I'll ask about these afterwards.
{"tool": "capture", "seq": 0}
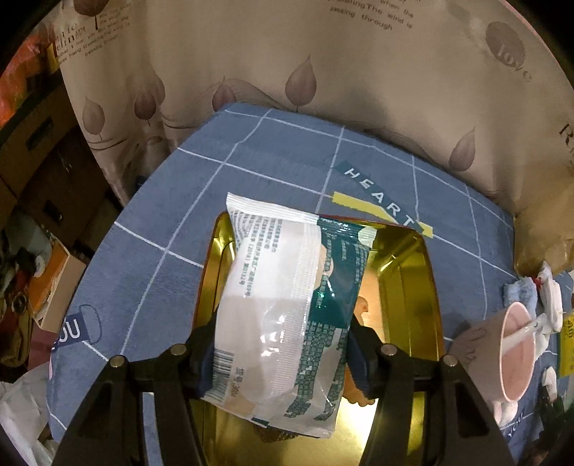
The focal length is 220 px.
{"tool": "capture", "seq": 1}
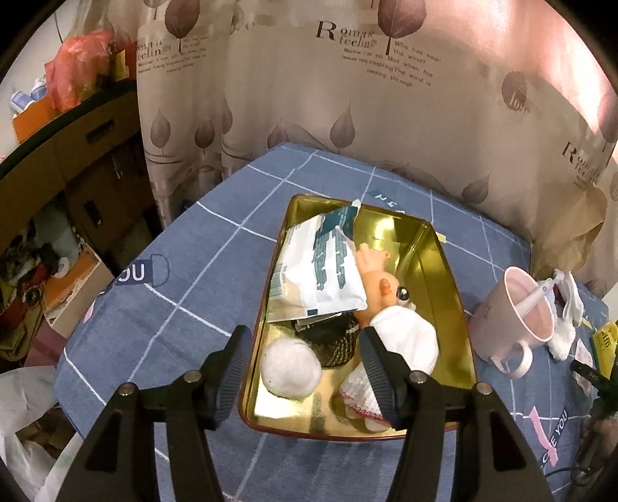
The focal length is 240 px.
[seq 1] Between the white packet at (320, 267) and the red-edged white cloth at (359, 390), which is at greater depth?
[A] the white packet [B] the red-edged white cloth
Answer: A
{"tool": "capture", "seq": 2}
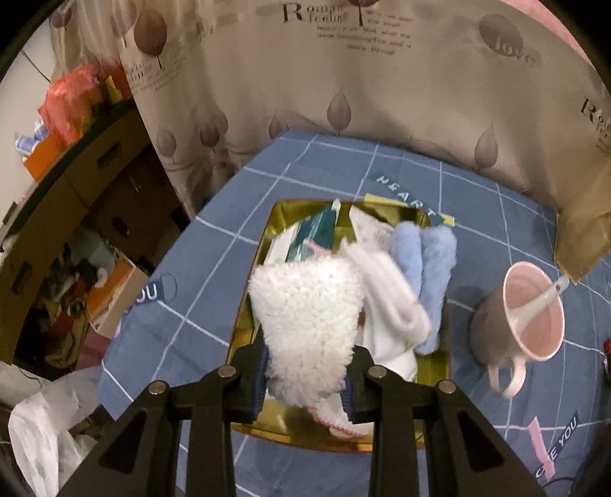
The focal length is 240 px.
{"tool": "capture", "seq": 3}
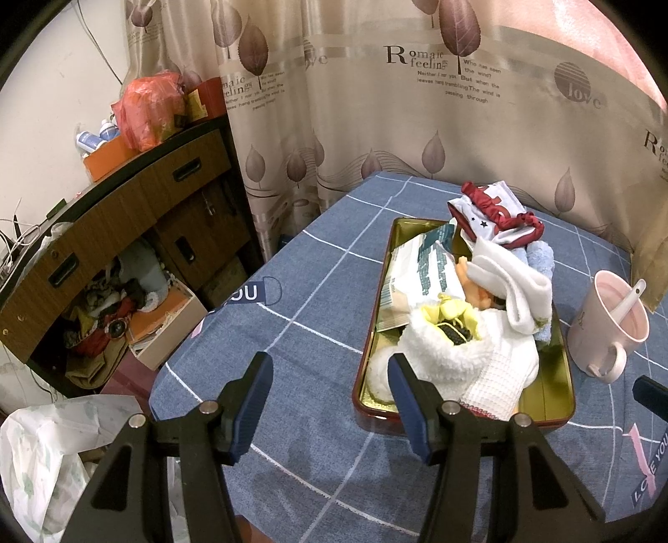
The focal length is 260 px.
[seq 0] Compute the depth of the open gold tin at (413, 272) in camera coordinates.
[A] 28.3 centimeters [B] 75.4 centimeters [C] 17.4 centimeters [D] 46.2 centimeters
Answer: C
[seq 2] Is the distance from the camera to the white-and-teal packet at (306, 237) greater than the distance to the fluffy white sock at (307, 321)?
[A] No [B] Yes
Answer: B
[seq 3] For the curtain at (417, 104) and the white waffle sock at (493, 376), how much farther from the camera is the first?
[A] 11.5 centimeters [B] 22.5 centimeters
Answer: B
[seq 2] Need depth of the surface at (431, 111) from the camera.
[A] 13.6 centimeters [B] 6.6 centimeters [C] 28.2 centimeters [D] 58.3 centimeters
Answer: C
